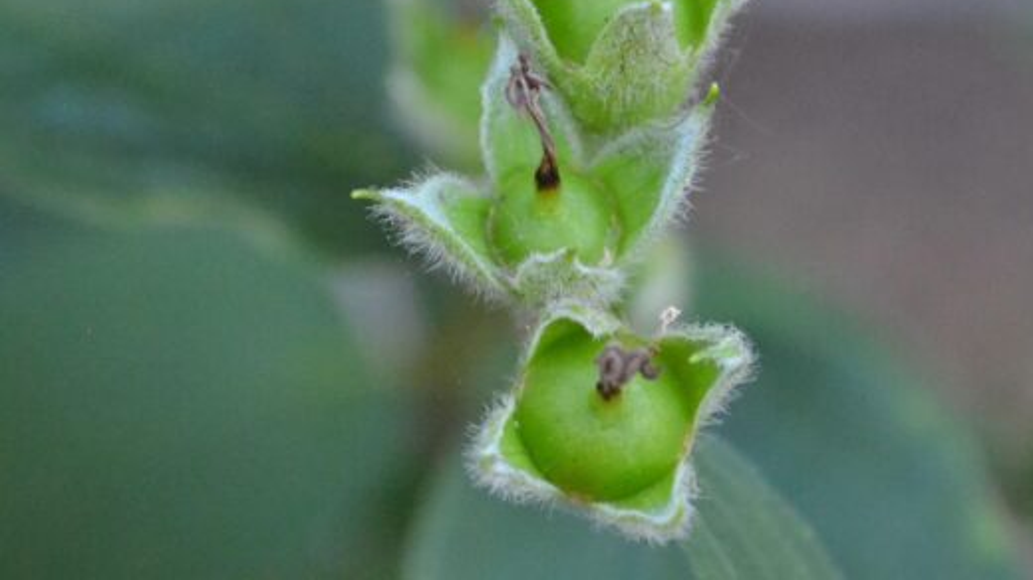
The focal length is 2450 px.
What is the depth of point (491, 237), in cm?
8.9
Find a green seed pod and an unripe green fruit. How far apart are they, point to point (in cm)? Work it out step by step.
Green seed pod: pixel (555, 207), depth ≈ 8.8 cm
Unripe green fruit: pixel (598, 424), depth ≈ 8.5 cm
Gap across the image ≈ 0.8 cm
Depth gap = 8.8 - 8.5 = 0.3 cm
Total distance = √(gap across the image² + depth gap²) = √(0.8² + 0.3²) = 0.9 cm
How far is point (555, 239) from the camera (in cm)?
8.8
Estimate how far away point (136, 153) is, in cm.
11.8
